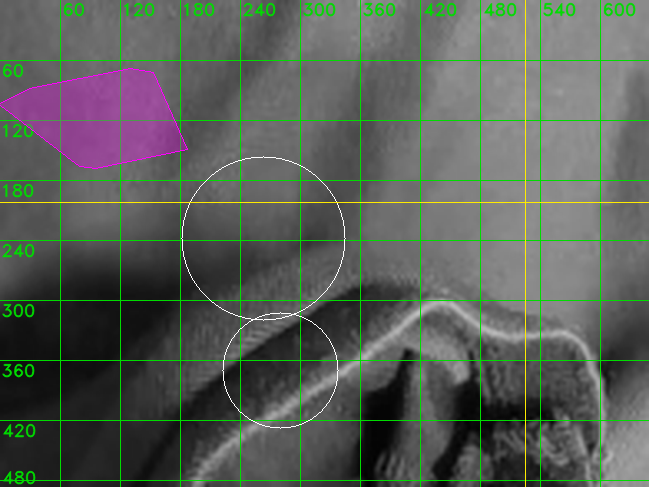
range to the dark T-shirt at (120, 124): 200 millimeters.
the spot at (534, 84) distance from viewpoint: 240 millimeters.
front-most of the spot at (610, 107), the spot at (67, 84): The spot at (67, 84).
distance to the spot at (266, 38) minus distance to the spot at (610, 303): -36 millimeters.
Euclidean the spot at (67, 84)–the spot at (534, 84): 99 millimeters.
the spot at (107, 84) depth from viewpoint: 199 millimeters.
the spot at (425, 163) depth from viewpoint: 223 millimeters.
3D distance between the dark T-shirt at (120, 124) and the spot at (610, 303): 111 millimeters.
